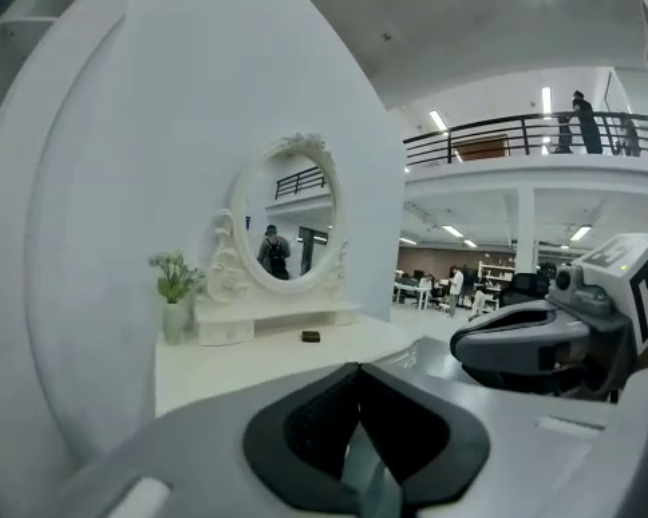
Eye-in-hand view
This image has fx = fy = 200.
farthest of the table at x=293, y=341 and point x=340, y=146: point x=340, y=146
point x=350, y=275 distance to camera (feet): 3.7
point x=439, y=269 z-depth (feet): 17.8
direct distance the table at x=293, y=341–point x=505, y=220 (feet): 16.1
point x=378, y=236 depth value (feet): 4.2
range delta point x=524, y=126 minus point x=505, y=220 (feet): -4.8
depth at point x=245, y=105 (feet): 2.4
